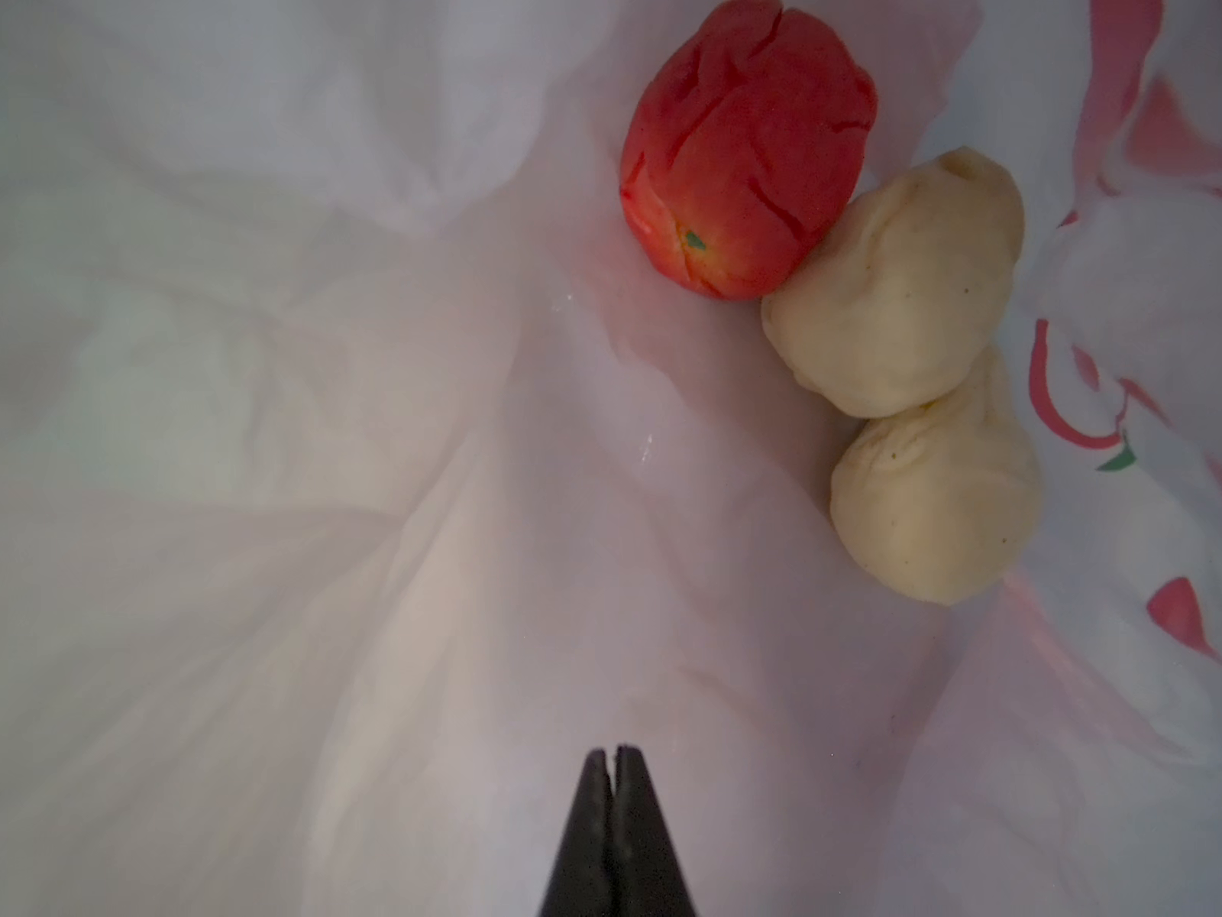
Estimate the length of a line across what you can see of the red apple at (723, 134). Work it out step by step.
True size ≈ 6.9 cm
Opposite edges: (651, 82), (838, 216)
Apparent size = √((838 - 651)² + (216 - 82)²) = 230 px
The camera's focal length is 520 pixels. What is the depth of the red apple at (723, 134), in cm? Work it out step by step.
Distance from the camera = focal length · true size / apparent size = 520 · 6.9 / 230 = 15.6 cm
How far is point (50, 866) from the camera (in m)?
0.145
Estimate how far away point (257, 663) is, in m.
0.158
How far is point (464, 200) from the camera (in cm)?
16.5
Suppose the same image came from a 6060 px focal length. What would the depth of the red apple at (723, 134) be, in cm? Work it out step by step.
Distance from the camera = focal length · true size / apparent size = 6060 · 6.9 / 230 = 181.8 cm
